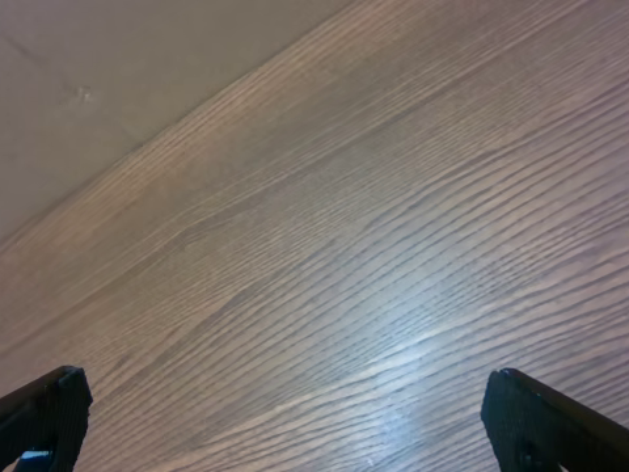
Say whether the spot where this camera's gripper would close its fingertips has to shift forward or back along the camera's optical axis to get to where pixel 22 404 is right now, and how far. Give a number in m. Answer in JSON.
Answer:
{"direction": "back", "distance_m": 0.025}

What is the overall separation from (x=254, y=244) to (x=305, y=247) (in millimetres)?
59

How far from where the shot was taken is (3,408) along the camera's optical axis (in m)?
0.067

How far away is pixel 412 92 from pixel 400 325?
23.9 cm

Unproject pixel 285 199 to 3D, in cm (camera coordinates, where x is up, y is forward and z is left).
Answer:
(3.9, 45.8, 3.3)

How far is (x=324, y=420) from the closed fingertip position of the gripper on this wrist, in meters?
0.312

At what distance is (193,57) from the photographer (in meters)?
0.483

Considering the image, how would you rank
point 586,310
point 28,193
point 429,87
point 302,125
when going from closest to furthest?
point 586,310 < point 429,87 < point 302,125 < point 28,193

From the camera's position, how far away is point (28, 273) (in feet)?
1.812

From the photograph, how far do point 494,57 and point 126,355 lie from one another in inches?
19.70

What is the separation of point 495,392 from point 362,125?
39.2 centimetres

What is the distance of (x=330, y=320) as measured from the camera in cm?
40.3

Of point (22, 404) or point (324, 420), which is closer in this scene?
point (22, 404)

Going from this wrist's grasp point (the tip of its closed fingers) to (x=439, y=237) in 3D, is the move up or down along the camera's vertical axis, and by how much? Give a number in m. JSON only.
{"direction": "up", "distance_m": 0.033}

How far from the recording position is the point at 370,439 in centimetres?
36.2

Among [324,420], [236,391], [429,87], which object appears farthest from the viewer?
[429,87]

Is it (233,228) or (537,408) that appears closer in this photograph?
(537,408)

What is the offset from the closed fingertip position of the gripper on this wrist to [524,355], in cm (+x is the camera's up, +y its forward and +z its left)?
(-6.1, 25.2, -17.2)

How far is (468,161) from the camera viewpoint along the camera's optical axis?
40.8cm

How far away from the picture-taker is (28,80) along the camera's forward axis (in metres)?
0.420

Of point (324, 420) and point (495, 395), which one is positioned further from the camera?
point (324, 420)

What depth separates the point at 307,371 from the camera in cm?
39.5

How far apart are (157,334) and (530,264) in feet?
1.227

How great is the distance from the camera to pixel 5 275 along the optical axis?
0.565 metres

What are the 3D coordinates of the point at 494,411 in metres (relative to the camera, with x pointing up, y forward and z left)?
(-0.038, 0.094, -0.039)

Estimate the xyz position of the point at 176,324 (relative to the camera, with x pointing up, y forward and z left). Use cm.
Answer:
(-9.7, 45.5, 15.1)

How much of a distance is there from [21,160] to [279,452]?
1.481 feet
